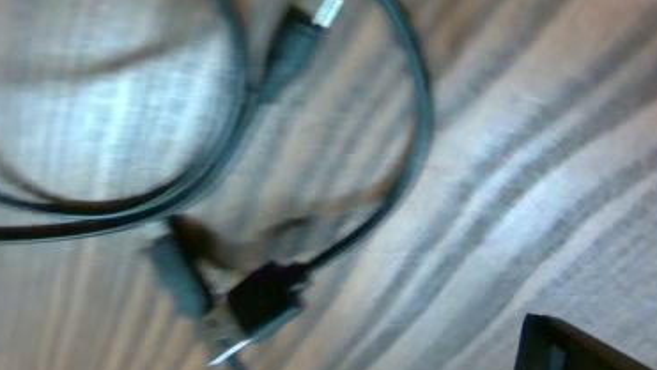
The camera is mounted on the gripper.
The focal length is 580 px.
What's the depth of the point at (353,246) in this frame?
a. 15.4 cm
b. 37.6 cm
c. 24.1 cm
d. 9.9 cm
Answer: a.
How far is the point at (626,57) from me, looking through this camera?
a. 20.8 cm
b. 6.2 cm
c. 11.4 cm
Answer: c.
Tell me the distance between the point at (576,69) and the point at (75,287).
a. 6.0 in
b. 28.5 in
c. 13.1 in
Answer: a.
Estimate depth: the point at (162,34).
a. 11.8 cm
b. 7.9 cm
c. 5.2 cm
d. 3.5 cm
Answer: a.
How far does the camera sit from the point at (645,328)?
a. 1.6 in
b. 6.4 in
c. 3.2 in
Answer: b.
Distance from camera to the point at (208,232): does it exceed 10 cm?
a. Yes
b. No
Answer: a.
